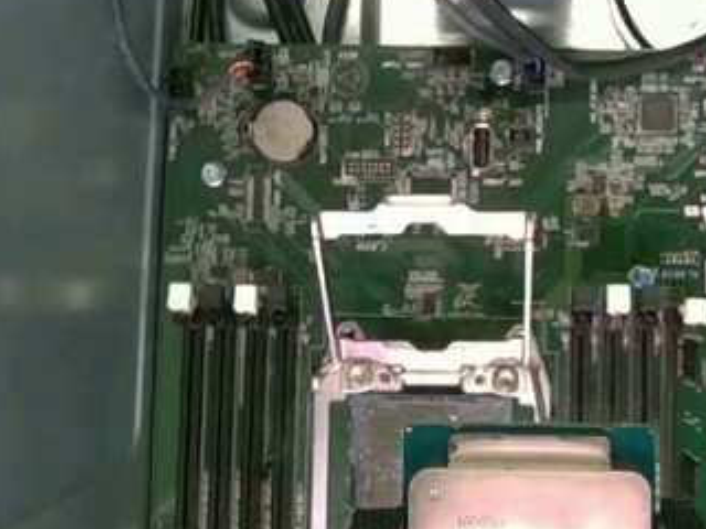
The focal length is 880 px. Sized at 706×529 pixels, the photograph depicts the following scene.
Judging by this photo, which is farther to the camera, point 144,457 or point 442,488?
point 144,457

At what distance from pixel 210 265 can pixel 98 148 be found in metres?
0.058

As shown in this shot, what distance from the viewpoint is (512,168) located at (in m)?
0.282

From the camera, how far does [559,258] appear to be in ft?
0.916

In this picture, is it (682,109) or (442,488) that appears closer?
(442,488)

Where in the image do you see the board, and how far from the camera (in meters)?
(658, 225), 0.274 meters

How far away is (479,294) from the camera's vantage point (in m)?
0.283

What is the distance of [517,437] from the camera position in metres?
0.157

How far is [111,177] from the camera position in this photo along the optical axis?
0.873 ft

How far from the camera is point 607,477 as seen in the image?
0.148m

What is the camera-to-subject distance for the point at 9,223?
212 millimetres

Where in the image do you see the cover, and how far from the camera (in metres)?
(424,221), 0.281 metres

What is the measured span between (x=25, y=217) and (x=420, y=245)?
0.393 ft

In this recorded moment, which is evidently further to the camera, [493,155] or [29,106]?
[493,155]

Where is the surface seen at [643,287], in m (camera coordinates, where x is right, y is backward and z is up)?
(0.088, -0.260, -0.007)

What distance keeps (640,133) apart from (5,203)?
0.610 ft

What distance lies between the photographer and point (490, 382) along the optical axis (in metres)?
0.277

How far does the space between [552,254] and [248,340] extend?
0.102 meters

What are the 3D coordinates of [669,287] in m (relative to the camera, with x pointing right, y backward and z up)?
(0.102, -0.273, -0.008)
